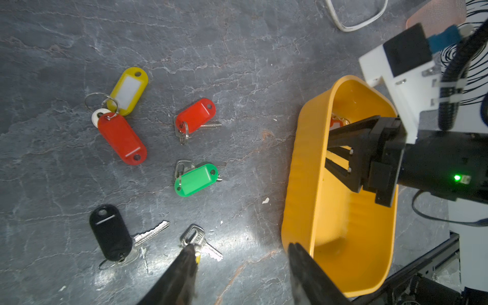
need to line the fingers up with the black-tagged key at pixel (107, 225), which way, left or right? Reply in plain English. Should be left.
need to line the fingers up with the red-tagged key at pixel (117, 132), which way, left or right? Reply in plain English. Should be left.
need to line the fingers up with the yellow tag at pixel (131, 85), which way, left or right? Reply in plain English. Should be left.
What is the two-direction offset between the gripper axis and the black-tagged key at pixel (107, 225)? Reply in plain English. It's 12.0 cm to the left and 3.3 cm down in the gripper's frame.
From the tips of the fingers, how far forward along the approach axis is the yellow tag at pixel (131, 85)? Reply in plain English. About 10.7 cm along the axis.
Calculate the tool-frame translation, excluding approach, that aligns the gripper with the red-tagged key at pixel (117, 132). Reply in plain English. In the gripper's frame, pointing the fingers straight at the red-tagged key at pixel (117, 132) calls for a shift of 11.1 cm to the left and 3.5 cm up.
